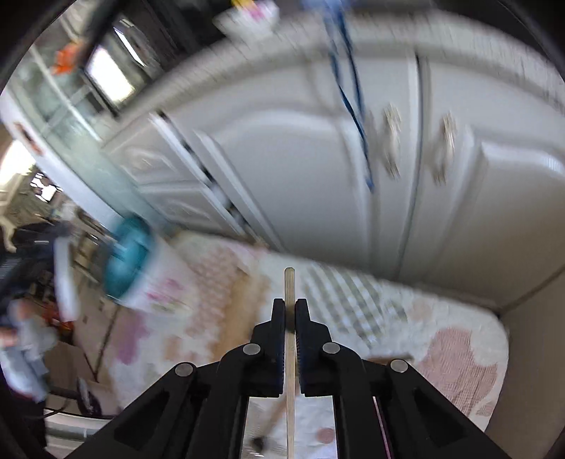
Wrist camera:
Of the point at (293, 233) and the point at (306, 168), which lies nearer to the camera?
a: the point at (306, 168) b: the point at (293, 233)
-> a
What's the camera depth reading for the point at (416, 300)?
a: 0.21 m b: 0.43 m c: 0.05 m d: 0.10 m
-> a
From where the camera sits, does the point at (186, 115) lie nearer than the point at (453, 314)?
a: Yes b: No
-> b
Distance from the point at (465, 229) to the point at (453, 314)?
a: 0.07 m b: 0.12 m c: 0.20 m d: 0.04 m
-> c
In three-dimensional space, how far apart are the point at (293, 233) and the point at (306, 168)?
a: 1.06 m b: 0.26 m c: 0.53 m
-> b
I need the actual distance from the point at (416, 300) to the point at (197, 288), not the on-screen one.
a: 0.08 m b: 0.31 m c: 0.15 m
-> b
